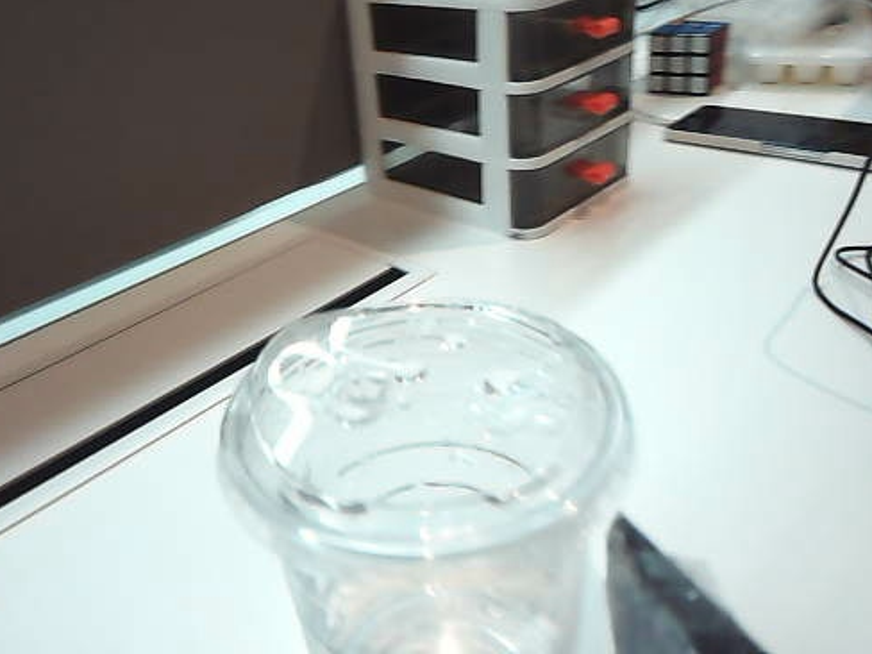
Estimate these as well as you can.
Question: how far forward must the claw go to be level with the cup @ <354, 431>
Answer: approx. 3.0 inches

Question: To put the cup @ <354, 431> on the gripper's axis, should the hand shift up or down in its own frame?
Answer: down

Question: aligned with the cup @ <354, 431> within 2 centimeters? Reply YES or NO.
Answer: NO

